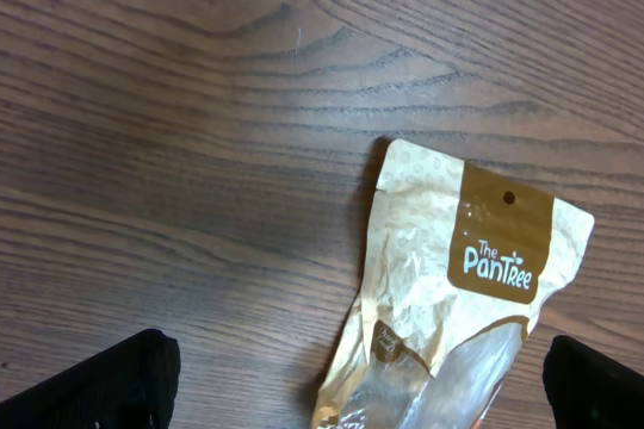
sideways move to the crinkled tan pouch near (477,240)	Right 6 centimetres.
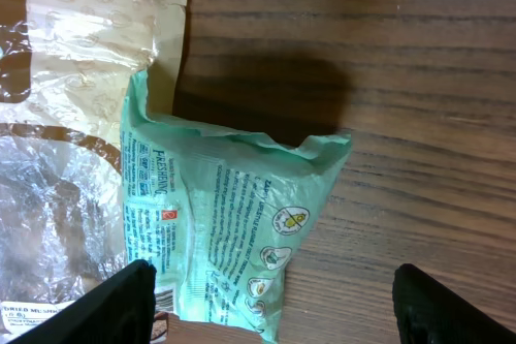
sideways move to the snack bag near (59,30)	Left 7 centimetres.
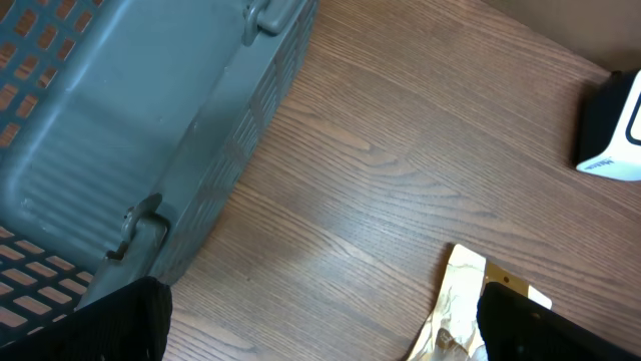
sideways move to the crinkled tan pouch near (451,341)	Right 16 centimetres.
